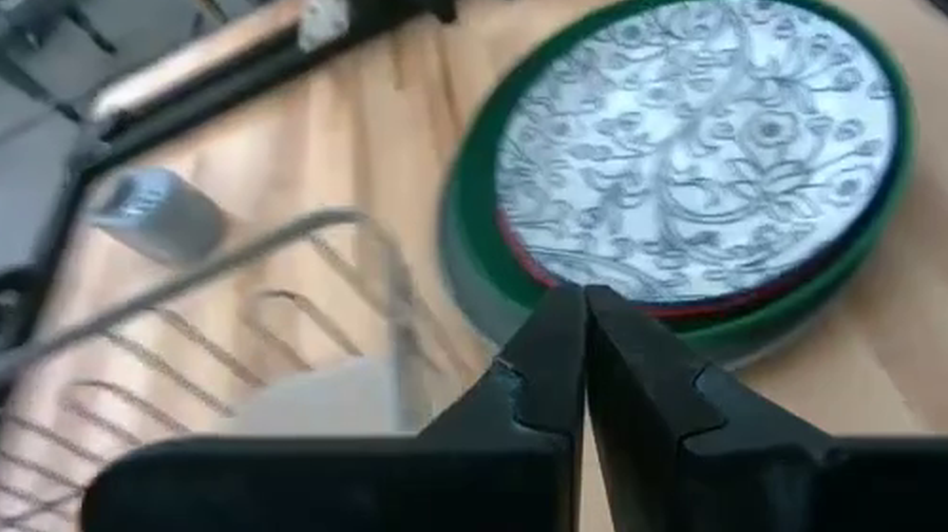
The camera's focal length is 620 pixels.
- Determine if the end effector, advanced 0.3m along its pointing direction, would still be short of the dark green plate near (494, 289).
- No.
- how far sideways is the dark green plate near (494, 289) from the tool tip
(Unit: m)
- 0.028m left.
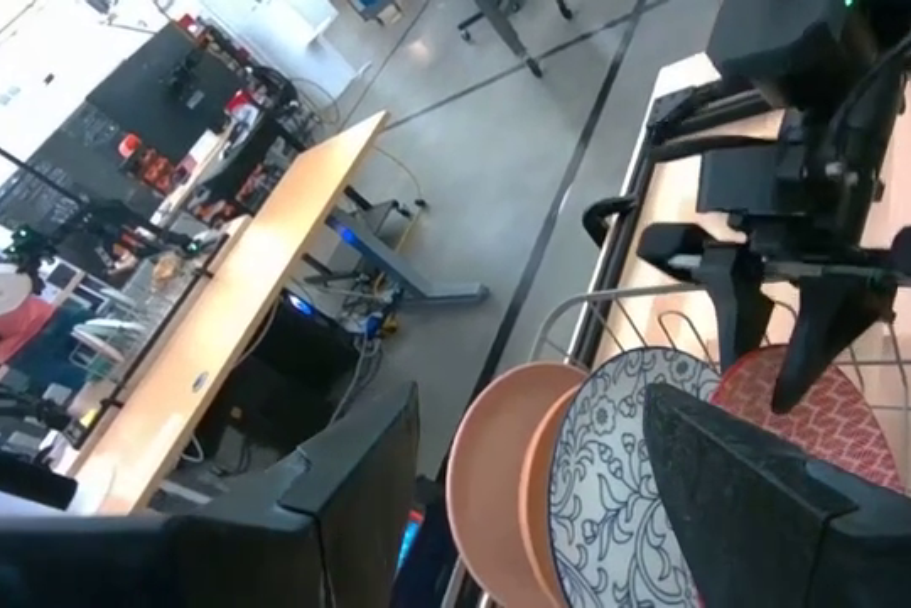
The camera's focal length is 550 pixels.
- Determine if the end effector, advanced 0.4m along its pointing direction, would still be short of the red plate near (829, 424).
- No.
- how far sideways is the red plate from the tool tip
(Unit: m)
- 0.206m right.
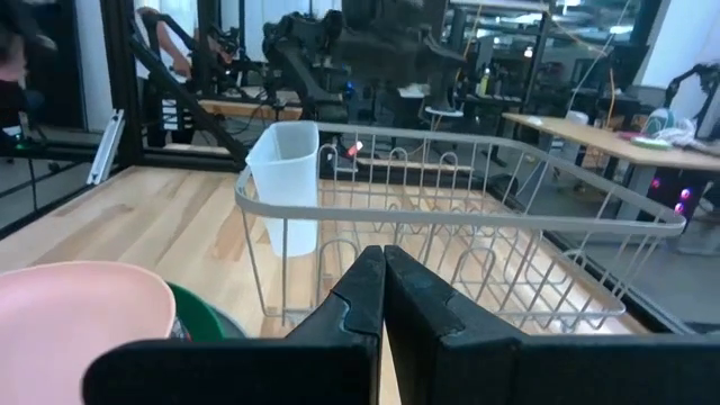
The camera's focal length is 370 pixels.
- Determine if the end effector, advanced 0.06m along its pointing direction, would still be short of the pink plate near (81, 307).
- Yes.
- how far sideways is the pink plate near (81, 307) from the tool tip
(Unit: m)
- 0.226m left.
